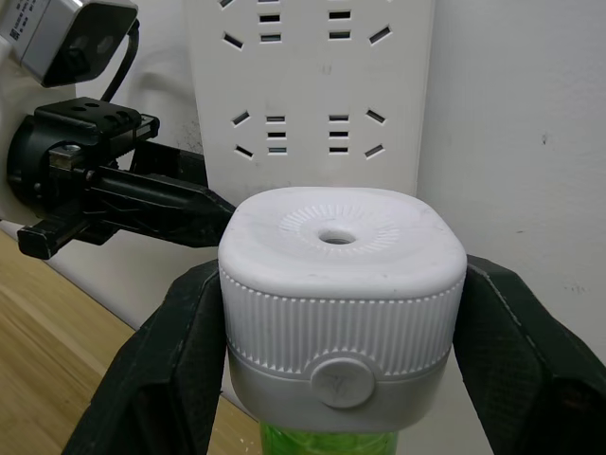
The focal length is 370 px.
The camera sees the white mosquito repellent heater located at (x=341, y=285) at a depth of 69mm.
Of the surface at (x=579, y=280) and the surface at (x=397, y=56), the shallower in depth is the surface at (x=397, y=56).
Depth comparison of the surface at (x=398, y=351) and the surface at (x=180, y=190): the farther is the surface at (x=180, y=190).
The 3D distance between the white mosquito repellent heater located at (x=341, y=285) and the surface at (x=579, y=280) comes to 142mm.
